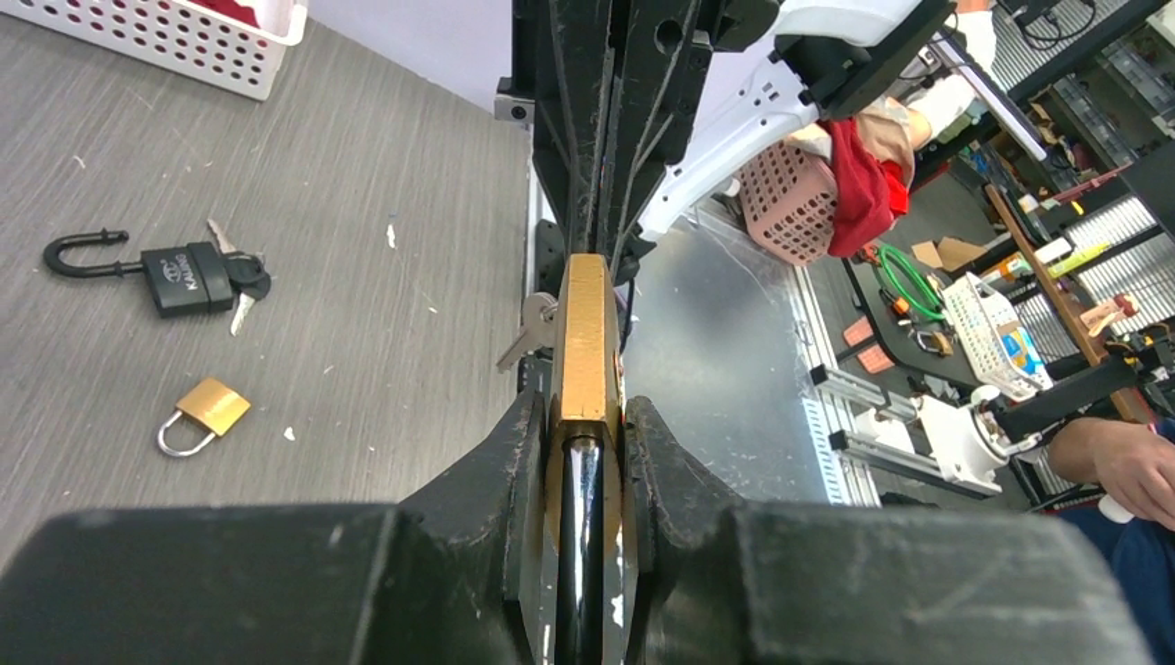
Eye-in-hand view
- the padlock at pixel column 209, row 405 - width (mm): 35
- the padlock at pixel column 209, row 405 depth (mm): 421
